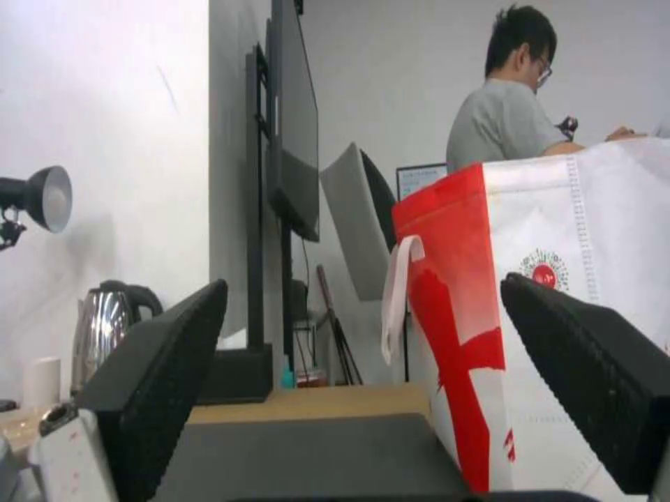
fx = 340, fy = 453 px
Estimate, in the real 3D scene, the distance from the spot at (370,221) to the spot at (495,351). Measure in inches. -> Roughly 61.0 inches.
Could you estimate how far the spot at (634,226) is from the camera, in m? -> Roughly 0.327 meters.
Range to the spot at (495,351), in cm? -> Roughly 32.1 centimeters.
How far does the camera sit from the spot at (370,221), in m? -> Roughly 1.856 meters.
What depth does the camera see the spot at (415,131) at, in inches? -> Roughly 116.1 inches.
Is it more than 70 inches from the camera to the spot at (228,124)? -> Nope.
